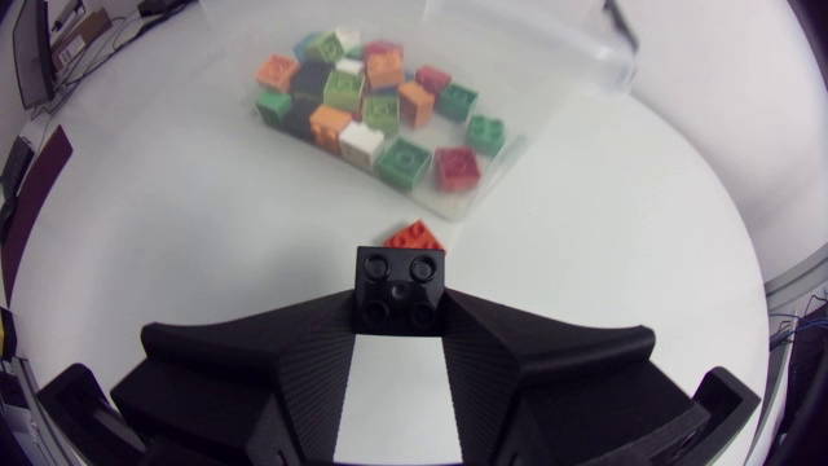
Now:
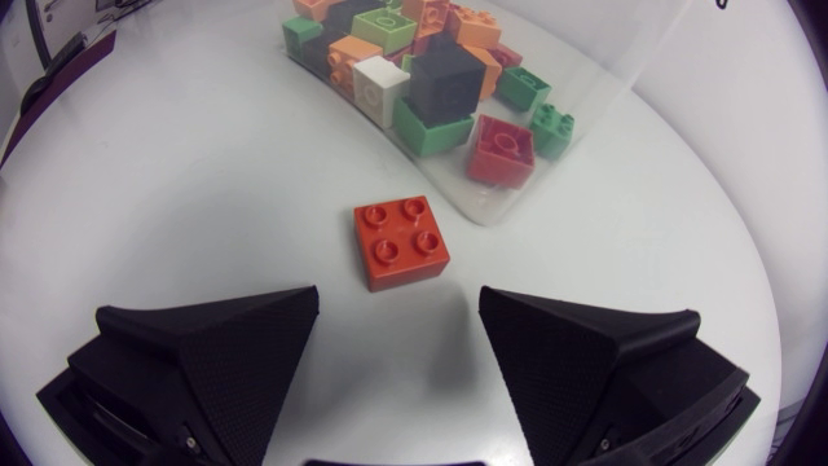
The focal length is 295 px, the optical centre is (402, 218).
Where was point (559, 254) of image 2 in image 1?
[509, 222]
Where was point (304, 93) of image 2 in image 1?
[297, 157]
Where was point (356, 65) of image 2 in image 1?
[340, 137]
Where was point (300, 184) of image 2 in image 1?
[333, 232]
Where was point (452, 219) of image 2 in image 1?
[436, 223]
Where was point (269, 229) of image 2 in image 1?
[328, 270]
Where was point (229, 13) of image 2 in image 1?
[177, 81]
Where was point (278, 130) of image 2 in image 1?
[295, 195]
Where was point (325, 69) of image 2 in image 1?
[308, 134]
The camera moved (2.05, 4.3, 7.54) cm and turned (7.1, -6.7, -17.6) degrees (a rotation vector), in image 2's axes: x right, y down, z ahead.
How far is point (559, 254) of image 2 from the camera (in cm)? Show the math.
In image 1: (509, 222)
Lens distortion: too large to triangulate
Estimated depth ≈ 14.3 cm
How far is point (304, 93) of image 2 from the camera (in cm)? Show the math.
In image 1: (297, 157)
Lens distortion: too large to triangulate
Estimated depth ≈ 18.5 cm
